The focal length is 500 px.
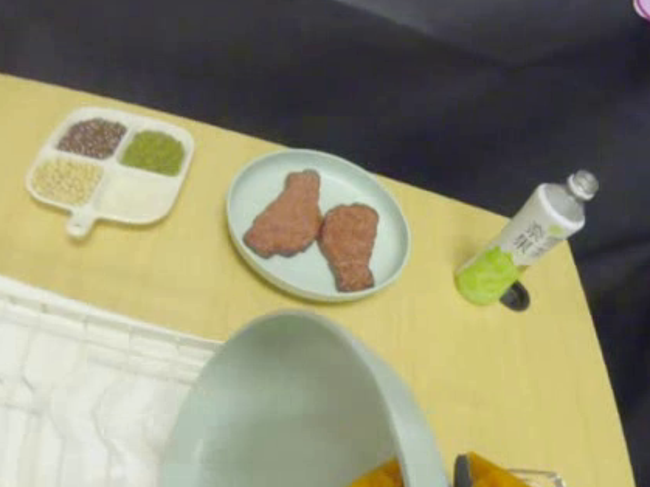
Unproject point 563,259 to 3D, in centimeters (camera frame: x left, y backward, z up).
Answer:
(-36.5, -70.8, -2.7)

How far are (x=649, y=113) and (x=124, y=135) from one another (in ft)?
2.467

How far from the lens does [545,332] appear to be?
0.577m

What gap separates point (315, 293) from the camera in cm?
49.6

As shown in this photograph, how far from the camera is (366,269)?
535 millimetres

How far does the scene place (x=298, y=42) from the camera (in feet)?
1.928

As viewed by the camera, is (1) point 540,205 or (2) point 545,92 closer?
(1) point 540,205

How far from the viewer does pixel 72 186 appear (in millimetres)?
500

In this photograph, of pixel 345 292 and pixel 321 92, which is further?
pixel 321 92

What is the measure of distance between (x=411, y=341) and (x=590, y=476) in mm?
273

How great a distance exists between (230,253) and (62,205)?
0.649ft

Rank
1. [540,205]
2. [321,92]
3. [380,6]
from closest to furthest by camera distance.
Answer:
[540,205] → [380,6] → [321,92]

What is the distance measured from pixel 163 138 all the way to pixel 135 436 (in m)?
0.411

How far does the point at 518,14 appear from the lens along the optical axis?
53.7 centimetres

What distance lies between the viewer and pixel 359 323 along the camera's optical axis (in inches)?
19.77

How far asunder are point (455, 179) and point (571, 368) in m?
0.382

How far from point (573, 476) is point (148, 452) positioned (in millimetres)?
426

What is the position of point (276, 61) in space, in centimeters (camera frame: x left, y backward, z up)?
(7.3, -61.0, 26.9)

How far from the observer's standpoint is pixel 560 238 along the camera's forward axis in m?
0.468

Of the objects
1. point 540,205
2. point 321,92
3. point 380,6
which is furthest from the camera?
point 321,92

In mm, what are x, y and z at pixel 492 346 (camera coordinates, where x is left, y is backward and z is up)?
(-187, -535, -135)

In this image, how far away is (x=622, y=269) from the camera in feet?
3.005

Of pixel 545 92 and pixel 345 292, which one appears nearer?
pixel 345 292
